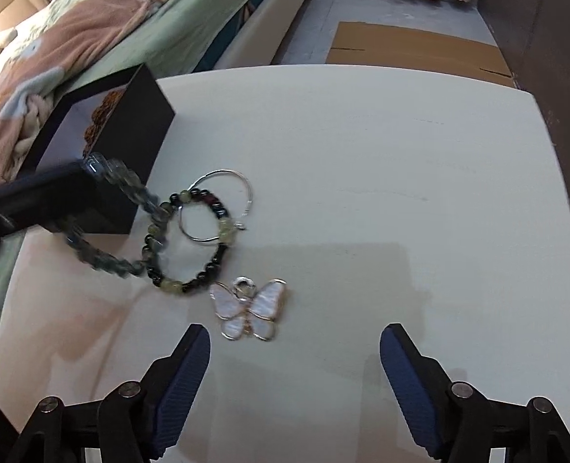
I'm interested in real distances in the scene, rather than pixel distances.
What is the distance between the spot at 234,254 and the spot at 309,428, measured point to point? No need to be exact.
99 mm

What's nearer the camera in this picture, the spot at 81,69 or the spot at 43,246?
The spot at 43,246

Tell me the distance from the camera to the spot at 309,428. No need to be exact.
118 mm

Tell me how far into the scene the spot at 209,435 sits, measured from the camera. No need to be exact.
124 mm

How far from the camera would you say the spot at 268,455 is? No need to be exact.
115 mm

